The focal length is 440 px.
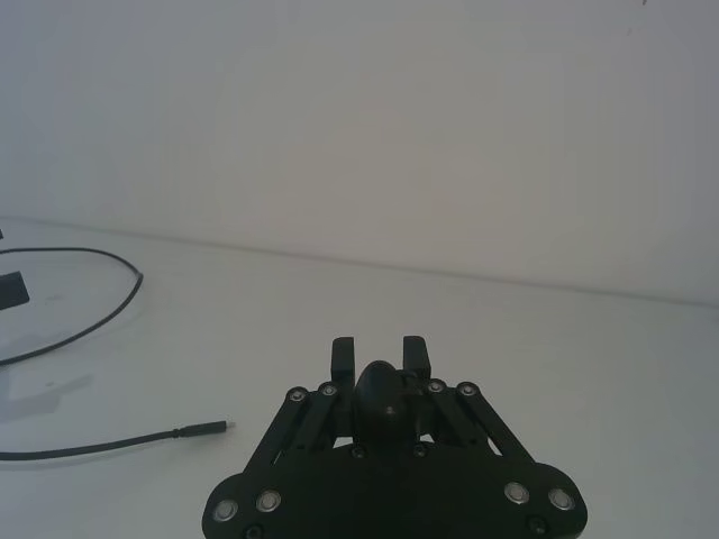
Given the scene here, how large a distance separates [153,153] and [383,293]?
1.310 feet

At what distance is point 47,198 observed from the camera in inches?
28.53

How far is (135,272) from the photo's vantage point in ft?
1.807

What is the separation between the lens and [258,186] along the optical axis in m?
0.614

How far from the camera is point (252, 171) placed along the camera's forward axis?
1.988ft

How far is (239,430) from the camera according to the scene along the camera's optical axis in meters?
0.317

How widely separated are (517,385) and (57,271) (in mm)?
555

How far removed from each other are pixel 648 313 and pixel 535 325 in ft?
0.435

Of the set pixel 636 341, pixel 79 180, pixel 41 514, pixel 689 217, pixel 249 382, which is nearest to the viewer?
pixel 41 514

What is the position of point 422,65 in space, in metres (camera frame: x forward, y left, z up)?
(0.496, -0.069, 0.230)

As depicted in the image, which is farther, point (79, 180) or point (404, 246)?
point (79, 180)

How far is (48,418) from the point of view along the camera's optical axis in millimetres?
326

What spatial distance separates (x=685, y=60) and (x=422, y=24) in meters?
0.266

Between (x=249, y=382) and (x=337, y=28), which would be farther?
(x=337, y=28)

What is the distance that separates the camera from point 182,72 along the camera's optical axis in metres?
0.569

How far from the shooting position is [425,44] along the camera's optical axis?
1.592ft

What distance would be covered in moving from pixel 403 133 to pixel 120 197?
17.92 inches

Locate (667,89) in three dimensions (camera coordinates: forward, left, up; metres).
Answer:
(0.449, -0.315, 0.186)

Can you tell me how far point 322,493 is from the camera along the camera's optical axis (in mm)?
105

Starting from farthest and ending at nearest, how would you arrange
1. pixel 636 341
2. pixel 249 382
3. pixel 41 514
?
1. pixel 636 341
2. pixel 249 382
3. pixel 41 514

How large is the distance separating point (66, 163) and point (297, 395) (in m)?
0.720

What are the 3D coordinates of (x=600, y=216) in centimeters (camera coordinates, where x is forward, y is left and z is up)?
(52.2, -28.4, 6.4)

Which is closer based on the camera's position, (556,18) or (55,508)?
(55,508)
